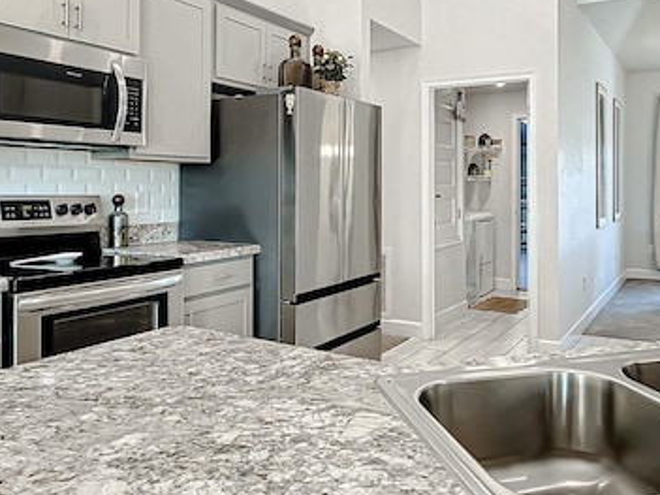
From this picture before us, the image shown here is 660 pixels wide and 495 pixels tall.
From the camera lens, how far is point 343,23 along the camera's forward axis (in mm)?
4039

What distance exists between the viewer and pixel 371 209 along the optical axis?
3705 mm

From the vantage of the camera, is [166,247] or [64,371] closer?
[64,371]

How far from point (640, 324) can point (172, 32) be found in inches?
181

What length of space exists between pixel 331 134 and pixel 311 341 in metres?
1.10

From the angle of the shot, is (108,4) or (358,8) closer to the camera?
(108,4)

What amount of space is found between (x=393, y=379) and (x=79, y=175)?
2473mm

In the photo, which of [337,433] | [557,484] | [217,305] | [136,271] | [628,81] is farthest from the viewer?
[628,81]

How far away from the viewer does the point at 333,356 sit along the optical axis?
1.23m

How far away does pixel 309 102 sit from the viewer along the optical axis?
318cm

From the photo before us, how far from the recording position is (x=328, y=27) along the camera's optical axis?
4.10 metres

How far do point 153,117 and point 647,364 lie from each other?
256 centimetres

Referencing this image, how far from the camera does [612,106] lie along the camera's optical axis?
6585mm

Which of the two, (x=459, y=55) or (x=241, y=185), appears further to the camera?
(x=459, y=55)

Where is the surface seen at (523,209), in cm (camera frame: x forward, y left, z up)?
(709, -224, 44)

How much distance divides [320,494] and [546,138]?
4083 millimetres

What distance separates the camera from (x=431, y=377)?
109 cm

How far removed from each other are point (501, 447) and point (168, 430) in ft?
1.85

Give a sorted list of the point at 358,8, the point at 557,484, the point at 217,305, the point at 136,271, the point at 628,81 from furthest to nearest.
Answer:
the point at 628,81
the point at 358,8
the point at 217,305
the point at 136,271
the point at 557,484

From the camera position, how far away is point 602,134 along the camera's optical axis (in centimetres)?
597

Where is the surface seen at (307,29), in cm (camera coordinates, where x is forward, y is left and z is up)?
(398, 14, 141)

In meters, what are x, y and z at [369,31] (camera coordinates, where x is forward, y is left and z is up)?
(4.11, -0.27, 1.46)

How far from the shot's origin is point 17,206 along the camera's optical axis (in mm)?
2790
